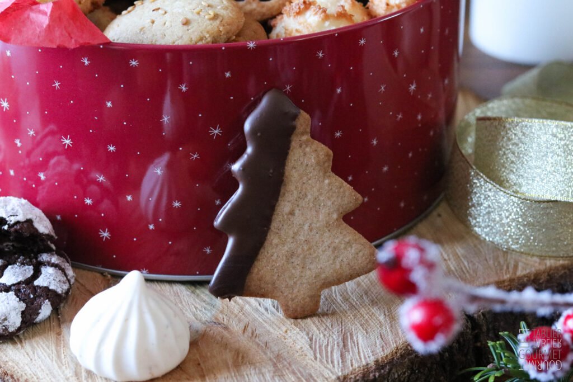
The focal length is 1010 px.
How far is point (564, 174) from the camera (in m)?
0.439
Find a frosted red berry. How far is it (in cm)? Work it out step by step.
Location: (428, 324)
Opposite edges: (400, 311), (455, 334)
Span in pixels = sqrt((455 - 400)^2 + (334 - 311)^2) = 60 px
Actual span ≈ 1.5 cm
Distance = focal length * actual span / span in pixels = 1010 * 1.5 / 60 = 25.2 cm
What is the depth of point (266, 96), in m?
0.380
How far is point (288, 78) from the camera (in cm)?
38.4
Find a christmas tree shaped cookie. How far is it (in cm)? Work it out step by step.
Location: (288, 215)
Opposite edges: (276, 90), (295, 316)
Span in pixels = sqrt((295 - 276)^2 + (316 - 90)^2) = 227 px
Actual span ≈ 8.8 cm
Distance = focal length * actual span / span in pixels = 1010 * 8.8 / 227 = 39.2 cm
